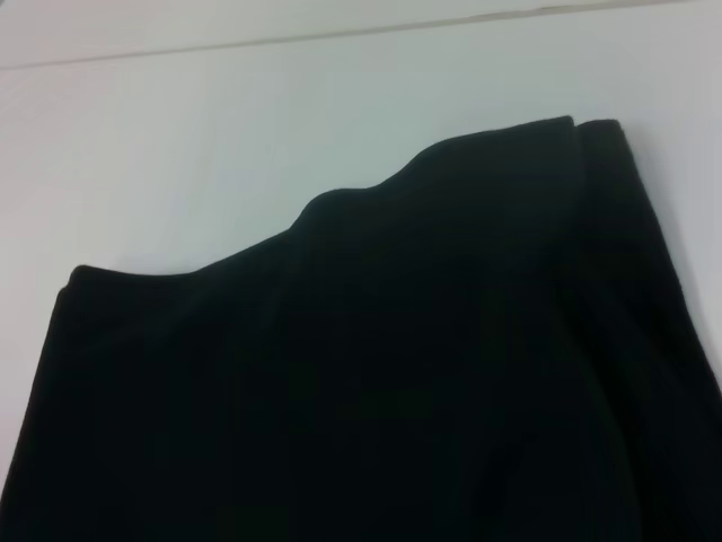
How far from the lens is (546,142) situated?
267 millimetres

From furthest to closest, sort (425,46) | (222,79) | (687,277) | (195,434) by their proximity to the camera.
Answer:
(222,79) > (425,46) > (195,434) > (687,277)

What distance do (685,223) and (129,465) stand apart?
0.732 ft

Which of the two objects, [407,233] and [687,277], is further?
[407,233]

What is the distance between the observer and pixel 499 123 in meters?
0.299

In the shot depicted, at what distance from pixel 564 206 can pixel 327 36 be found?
0.210m

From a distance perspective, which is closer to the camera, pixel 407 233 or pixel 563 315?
pixel 563 315

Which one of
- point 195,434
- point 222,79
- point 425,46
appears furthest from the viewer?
point 222,79

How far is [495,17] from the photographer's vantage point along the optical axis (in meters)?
0.338

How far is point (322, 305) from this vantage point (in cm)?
27.1

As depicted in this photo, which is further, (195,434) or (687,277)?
(195,434)

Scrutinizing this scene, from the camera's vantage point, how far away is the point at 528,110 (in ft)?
0.969

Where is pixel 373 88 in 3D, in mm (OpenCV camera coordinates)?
(3, -95, 352)

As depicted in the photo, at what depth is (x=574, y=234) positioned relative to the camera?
9.68 inches

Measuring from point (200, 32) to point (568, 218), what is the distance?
0.324 meters

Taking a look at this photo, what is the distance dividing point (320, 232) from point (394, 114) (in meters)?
0.080

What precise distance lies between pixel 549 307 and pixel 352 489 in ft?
0.299

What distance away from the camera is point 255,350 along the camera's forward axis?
0.272m

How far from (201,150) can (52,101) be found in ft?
0.652

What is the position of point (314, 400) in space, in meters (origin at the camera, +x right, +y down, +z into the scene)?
(-0.020, 0.047, 0.250)

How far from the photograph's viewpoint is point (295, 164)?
0.347 meters

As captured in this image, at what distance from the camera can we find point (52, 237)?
1.353 feet

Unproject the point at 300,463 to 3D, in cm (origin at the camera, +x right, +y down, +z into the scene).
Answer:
(-2.4, 6.7, 24.1)
